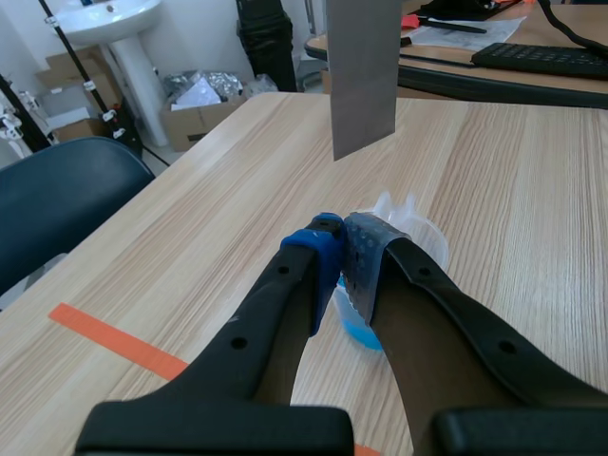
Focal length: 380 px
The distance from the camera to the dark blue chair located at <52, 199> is 523 millimeters.
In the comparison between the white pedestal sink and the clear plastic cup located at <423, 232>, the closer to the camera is the clear plastic cup.
